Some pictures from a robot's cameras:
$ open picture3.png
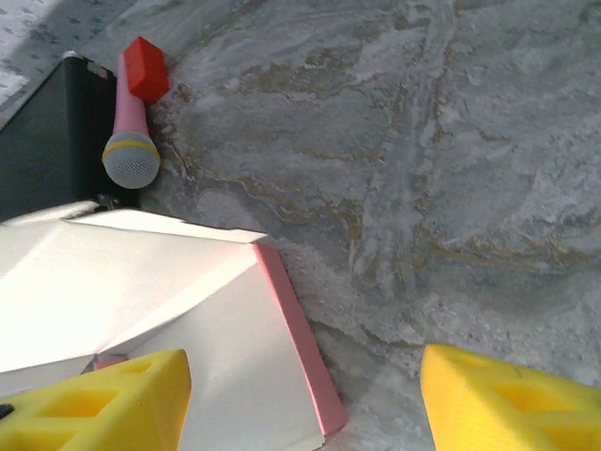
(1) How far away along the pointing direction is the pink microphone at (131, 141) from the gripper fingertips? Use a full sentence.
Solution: The gripper's remaining advance to be level with the pink microphone at (131, 141) is 27.7cm.
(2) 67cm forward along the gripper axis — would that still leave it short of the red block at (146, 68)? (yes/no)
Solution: No.
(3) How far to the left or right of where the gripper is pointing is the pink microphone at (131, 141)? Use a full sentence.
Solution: The side offset from the fingertips to the pink microphone at (131, 141) works out to 16.0cm left.
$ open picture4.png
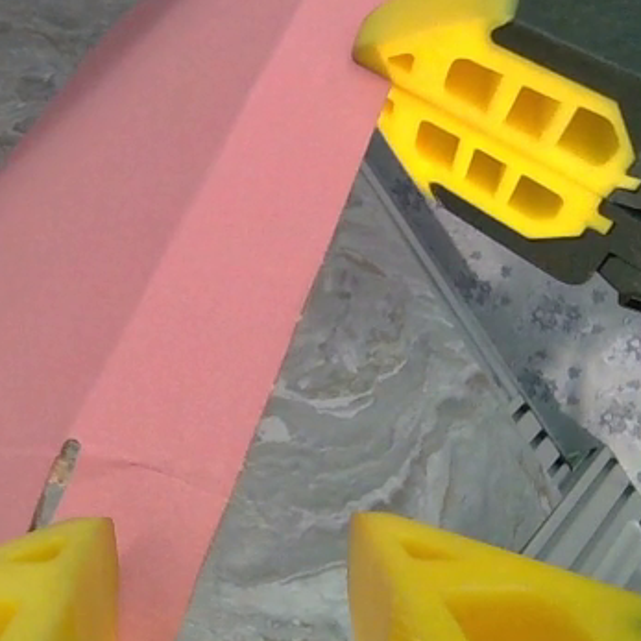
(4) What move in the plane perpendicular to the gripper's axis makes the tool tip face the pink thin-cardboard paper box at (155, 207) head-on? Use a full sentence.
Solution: The horizontal and vertical correction to target the pink thin-cardboard paper box at (155, 207) is 1.5cm left and 2.2cm up.
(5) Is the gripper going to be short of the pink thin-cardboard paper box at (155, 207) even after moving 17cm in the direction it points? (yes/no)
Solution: No.
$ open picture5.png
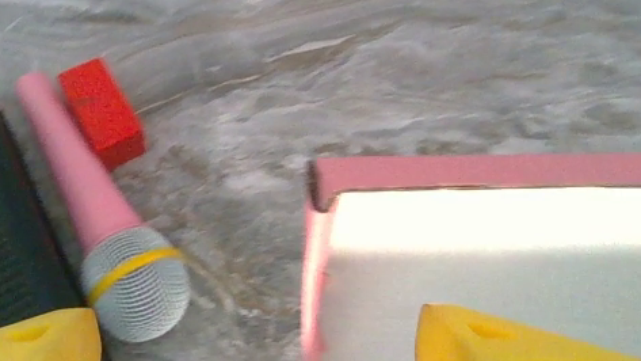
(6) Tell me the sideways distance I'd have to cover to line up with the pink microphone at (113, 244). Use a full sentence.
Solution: In the left-right direction, the pink microphone at (113, 244) is displaced from the claw by 6.8cm left.
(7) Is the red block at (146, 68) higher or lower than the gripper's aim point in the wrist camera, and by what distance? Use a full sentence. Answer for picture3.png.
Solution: In the gripper frame, the vertical correction needed to align with the red block at (146, 68) is 5.9cm up.
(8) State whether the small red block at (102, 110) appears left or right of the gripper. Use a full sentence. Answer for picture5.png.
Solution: The lateral correction needed for the small red block at (102, 110) is to the left.
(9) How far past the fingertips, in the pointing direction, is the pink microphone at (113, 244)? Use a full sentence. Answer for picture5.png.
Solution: The gripper's remaining advance to be level with the pink microphone at (113, 244) is 14.1cm.
